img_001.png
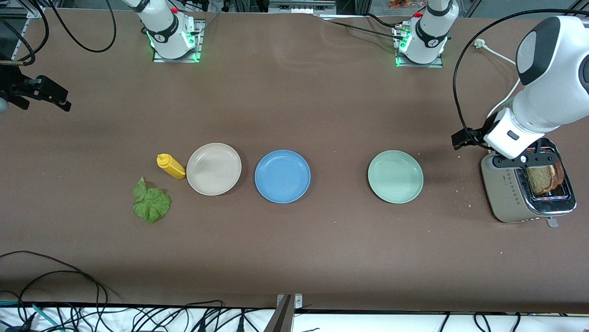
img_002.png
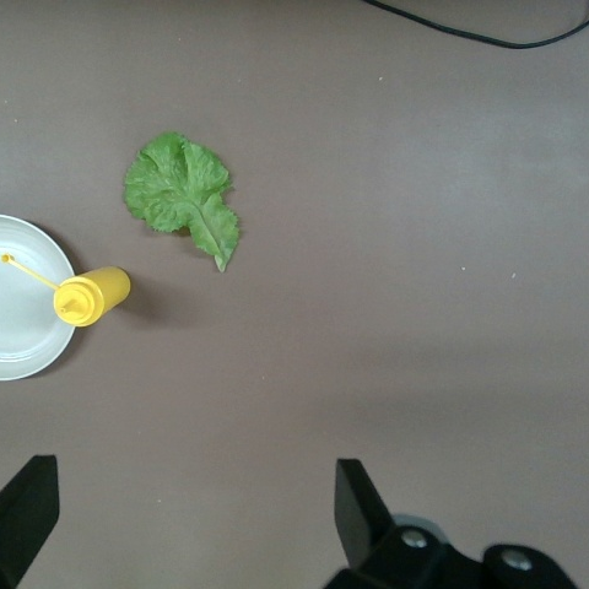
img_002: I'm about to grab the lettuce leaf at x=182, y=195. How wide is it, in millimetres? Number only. 104
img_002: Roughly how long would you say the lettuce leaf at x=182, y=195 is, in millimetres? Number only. 146
